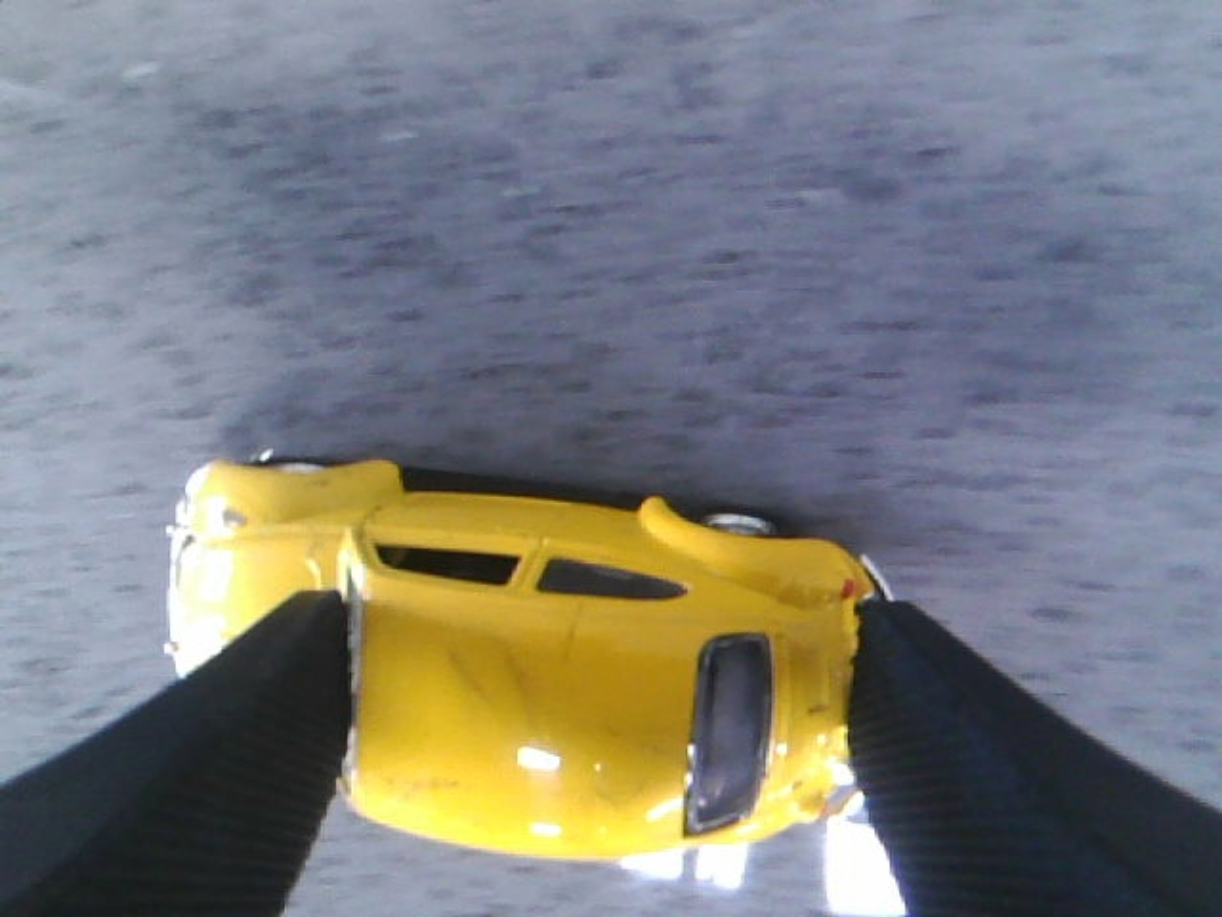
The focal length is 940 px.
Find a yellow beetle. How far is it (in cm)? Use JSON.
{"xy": [587, 679], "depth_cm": 10.5}
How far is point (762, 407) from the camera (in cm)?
13.2
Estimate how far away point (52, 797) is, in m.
0.069
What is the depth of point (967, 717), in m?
0.088
